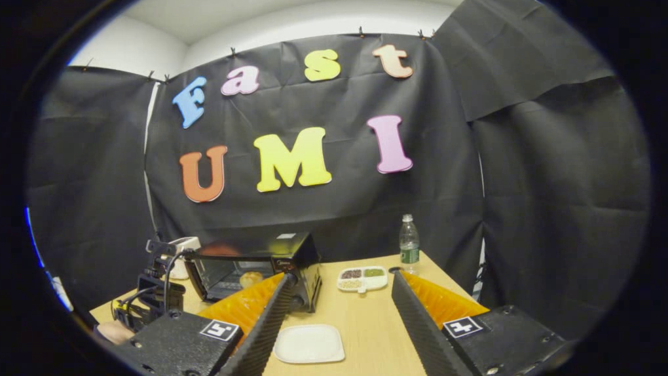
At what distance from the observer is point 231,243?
1.966 ft

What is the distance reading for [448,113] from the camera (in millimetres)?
926

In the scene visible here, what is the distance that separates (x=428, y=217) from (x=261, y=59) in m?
1.38

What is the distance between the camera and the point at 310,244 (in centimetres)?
65.5

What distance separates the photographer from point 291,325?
0.41 m

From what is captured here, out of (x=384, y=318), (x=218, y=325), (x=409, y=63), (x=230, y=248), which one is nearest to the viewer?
(x=218, y=325)

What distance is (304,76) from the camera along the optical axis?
0.99 m

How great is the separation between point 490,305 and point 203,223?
1684 mm

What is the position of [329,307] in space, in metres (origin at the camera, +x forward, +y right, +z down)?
(0.489, -0.015, 0.370)

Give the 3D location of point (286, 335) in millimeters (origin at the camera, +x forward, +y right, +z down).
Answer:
(367, -114, 388)

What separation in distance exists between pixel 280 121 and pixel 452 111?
906mm

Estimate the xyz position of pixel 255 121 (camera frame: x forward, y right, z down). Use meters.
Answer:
(0.986, -0.405, -0.392)

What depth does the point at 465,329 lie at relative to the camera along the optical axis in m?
0.05

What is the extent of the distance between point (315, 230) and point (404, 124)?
2.360ft

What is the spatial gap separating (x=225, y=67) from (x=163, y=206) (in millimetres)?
1049

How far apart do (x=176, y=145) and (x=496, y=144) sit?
67.27 inches

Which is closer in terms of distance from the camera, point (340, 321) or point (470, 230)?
point (340, 321)

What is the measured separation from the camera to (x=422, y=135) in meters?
0.95

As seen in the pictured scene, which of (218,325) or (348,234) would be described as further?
(348,234)

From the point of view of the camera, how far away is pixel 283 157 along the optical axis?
981mm

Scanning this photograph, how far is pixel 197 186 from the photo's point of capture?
97.9 centimetres

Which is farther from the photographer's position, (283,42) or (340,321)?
(283,42)

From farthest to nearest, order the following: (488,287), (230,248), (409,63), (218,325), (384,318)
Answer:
(409,63)
(488,287)
(230,248)
(384,318)
(218,325)
